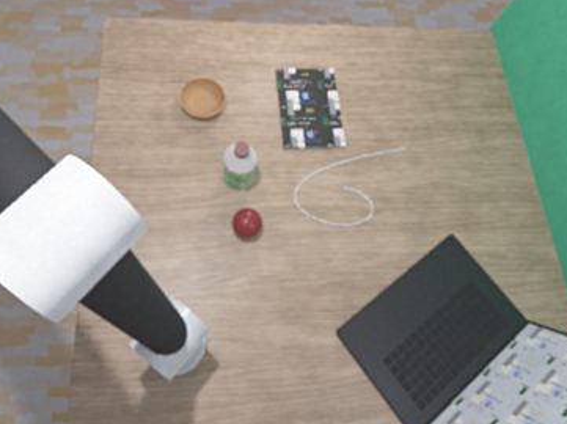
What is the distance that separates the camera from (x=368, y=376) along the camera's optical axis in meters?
0.973

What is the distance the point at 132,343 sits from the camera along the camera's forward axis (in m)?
0.757

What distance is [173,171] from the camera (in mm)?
1047

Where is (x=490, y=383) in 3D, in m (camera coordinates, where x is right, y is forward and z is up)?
(0.390, 0.964, -0.320)

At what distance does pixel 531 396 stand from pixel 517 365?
7.9 cm

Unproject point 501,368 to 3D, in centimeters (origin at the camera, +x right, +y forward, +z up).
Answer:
(41.9, 98.2, -29.7)

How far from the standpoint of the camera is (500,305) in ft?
3.459

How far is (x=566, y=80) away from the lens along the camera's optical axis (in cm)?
104.9

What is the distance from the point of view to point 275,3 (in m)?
2.068

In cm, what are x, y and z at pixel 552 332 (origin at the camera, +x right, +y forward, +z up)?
(52.6, 99.5, -23.2)

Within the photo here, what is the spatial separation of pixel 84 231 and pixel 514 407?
841 millimetres

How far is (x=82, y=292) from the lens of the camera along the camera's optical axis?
1.183ft

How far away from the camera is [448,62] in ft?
4.093

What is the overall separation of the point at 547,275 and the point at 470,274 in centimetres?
18.7

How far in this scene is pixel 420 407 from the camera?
3.177ft
